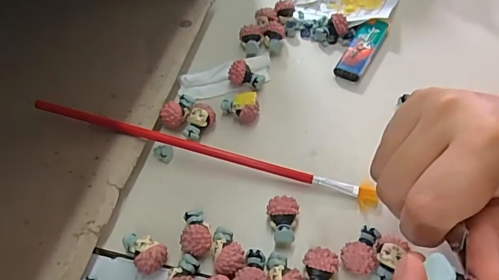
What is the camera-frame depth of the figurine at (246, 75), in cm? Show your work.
Edge pixels: (230, 65), (260, 89)
Real size across the view ≈ 3.1 cm
Apparent size = √((260 - 230)² + (89 - 65)²) = 38 px
Focal length ≈ 410 px
Distance from the camera = focal length × real size / apparent size = 410 × 3.1 / 38 = 33.4 cm
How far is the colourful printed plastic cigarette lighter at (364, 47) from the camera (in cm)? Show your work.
Edge pixels: (380, 19), (344, 79)
Real size across the view ≈ 6.0 cm
Apparent size = √((380 - 344)² + (79 - 19)²) = 70 px
Distance from the camera = focal length × real size / apparent size = 410 × 6.0 / 70 = 35.1 cm
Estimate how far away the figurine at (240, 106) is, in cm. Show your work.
Edge pixels: (220, 108), (259, 108)
Real size across the view ≈ 3.0 cm
Apparent size = 259 - 220 = 39 px
Distance from the camera = focal length × real size / apparent size = 410 × 3.0 / 39 = 31.5 cm
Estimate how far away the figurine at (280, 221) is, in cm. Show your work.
Edge pixels: (282, 195), (282, 247)
Real size across the view ≈ 3.3 cm
Apparent size = 247 - 195 = 52 px
Distance from the camera = focal length × real size / apparent size = 410 × 3.3 / 52 = 26.0 cm
